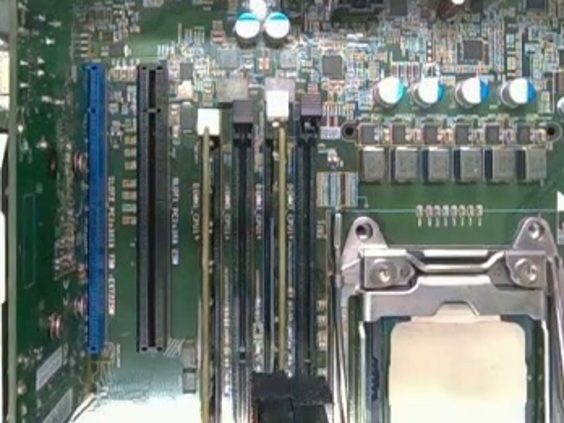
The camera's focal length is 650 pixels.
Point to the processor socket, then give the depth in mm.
(459, 381), 209 mm
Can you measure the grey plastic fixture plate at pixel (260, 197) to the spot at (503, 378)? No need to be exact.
This photo doesn't show any grey plastic fixture plate.
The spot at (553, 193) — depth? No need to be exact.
About 214 mm.
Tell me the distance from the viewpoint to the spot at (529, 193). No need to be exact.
About 214 mm.
